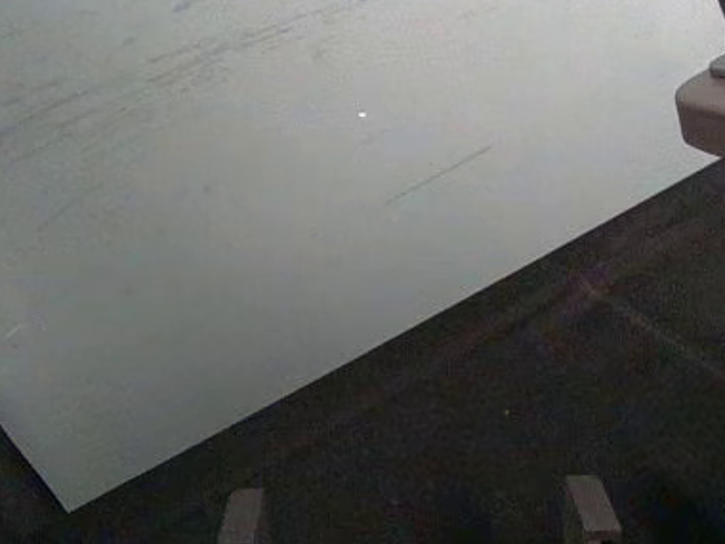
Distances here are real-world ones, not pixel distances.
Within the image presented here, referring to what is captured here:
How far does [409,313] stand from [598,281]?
349 mm

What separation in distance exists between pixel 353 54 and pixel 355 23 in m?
0.027

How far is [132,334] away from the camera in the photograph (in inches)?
27.32

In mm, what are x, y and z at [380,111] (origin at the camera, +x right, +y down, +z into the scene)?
(17, -148, 685)

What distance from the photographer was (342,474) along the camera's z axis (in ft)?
1.291

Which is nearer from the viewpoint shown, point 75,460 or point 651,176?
point 75,460

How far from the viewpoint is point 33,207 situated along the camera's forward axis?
62.7 cm

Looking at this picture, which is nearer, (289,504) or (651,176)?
(289,504)

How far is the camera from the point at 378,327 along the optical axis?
30.22 inches

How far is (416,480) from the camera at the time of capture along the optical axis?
0.372 metres

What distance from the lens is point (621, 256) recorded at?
445mm

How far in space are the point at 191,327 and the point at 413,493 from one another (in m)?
0.391

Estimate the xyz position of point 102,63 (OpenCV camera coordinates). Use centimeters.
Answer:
(-21.0, -16.8, 60.0)

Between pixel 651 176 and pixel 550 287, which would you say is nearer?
pixel 550 287

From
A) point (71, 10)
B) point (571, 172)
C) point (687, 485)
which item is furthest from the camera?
point (571, 172)

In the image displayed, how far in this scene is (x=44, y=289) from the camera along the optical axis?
0.656m

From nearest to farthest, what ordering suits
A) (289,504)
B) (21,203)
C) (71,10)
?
(289,504), (71,10), (21,203)

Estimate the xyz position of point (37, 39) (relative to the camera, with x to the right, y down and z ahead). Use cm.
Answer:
(-25.4, -18.2, 58.0)

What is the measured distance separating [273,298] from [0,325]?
0.774 feet

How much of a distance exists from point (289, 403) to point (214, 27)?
33.1 cm

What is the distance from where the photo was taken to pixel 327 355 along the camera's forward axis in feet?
2.501

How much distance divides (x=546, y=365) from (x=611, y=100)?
448 millimetres

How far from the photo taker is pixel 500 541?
33.0cm
